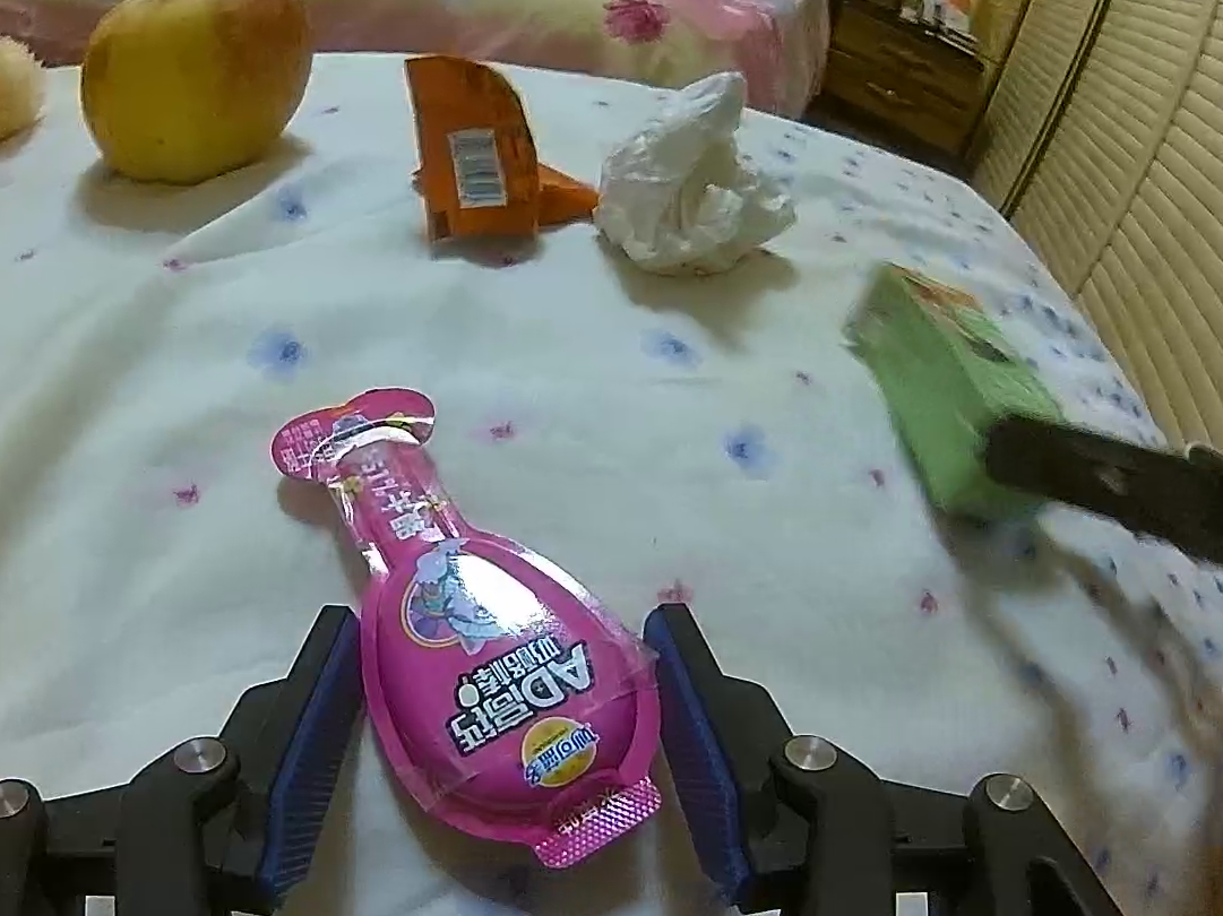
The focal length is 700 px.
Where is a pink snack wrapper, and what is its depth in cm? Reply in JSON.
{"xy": [484, 632], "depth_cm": 10.8}
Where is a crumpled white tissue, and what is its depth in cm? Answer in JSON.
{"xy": [681, 172], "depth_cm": 19.8}
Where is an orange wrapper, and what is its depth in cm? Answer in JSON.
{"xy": [475, 149], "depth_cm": 20.5}
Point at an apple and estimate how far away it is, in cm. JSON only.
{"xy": [194, 71], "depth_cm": 18.7}
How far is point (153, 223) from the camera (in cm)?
20.4
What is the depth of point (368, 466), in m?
0.137
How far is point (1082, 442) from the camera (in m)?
0.124
